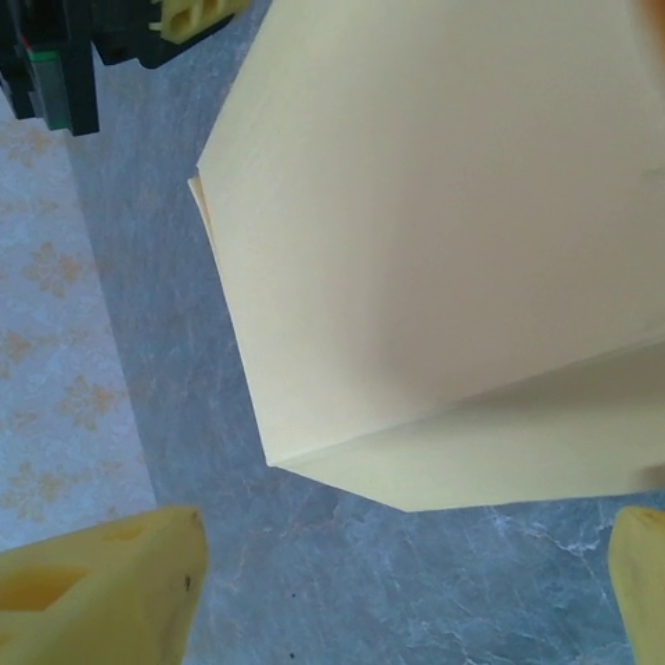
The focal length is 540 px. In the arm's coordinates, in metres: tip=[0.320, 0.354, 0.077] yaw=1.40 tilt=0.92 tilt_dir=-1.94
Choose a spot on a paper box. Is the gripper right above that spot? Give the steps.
Paper box: at (510, 237)
Spot straight below the gripper: (519, 475)
Gap right in the image: about 0.011 m
Gap up in the image: about 0.051 m
Image right, in the arm's axes = (cos(yaw), sin(yaw)) = (cos(1.40), sin(1.40)) = (0.170, 0.985)
Image up, in the arm's axes = (-sin(yaw), cos(yaw)) = (-0.985, 0.170)
Move = gap right * image right + gap up * image up = 0.011 * (0.170, 0.985) + 0.051 * (-0.985, 0.170) = (-0.048, 0.020) m
Target = tip + move = (0.320, 0.354) + (-0.048, 0.020) = (0.272, 0.374) m
Length of the move = sqrt((-0.048)^2 + 0.020^2) = 0.052 m
Lined up (within 0.02 m)? 0.052 >= 0.02, so no
